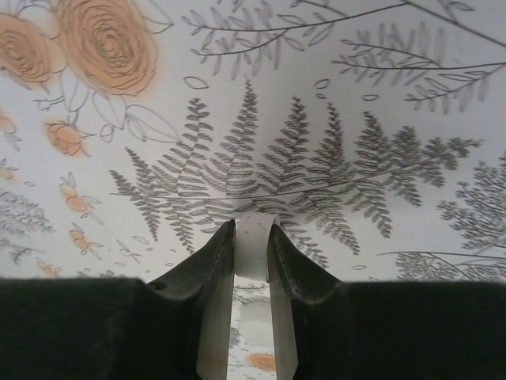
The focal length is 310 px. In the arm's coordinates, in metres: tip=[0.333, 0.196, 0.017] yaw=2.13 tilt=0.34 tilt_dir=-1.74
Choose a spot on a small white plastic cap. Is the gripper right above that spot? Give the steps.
Small white plastic cap: at (254, 236)
Going straight down, the gripper lands at: (250, 228)
Gap right in the image: about 0.006 m
Gap up in the image: about 0.009 m, after correcting for the viewing angle (in raw pixels, the point is below the landing spot)
Image right, in the arm's axes = (cos(yaw), sin(yaw)) = (cos(2.13), sin(2.13)) = (-0.531, 0.848)
Image up, in the arm's axes = (-sin(yaw), cos(yaw)) = (-0.848, -0.531)
Move = gap right * image right + gap up * image up = 0.006 * (-0.531, 0.848) + 0.009 * (-0.848, -0.531) = (-0.011, 0.000) m
New position = tip + move = (0.333, 0.196) + (-0.011, 0.000) = (0.322, 0.196) m
Length of the move = sqrt((-0.011)^2 + 0.000^2) = 0.011 m
Lined up (within 0.02 m)? 0.011 < 0.02, so yes
